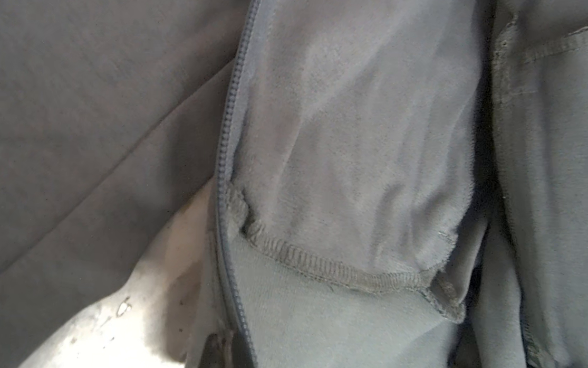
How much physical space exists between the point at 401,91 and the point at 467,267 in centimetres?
11.1

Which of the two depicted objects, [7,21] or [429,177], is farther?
[429,177]

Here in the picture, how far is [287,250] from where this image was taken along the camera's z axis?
0.447ft

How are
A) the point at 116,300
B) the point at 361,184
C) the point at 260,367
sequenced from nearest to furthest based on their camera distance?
the point at 116,300, the point at 260,367, the point at 361,184

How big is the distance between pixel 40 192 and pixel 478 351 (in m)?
0.267

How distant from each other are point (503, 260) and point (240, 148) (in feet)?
0.673

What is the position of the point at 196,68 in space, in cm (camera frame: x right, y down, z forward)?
(-3.1, -3.4, 10.6)

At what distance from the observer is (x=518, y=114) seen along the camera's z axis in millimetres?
223

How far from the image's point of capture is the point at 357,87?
15.4 centimetres

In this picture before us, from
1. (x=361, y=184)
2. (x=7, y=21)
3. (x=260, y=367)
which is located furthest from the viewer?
(x=361, y=184)

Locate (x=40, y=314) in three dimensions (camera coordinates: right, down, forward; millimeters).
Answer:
(-68, 33, 86)

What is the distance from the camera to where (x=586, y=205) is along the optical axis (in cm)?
22.1

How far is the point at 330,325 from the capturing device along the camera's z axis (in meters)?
0.161

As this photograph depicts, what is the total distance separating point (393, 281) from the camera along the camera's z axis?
0.613ft

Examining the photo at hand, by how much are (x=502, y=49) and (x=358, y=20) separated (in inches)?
4.92

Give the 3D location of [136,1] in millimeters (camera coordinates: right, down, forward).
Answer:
(-45, -49, 92)

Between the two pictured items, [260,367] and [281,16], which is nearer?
[281,16]

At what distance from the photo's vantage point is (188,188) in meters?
0.112

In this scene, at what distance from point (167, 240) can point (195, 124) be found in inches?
1.45

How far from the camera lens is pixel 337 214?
0.154 metres

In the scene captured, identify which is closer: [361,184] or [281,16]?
[281,16]

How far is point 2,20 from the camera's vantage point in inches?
2.81

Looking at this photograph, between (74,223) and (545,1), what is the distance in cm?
24.2
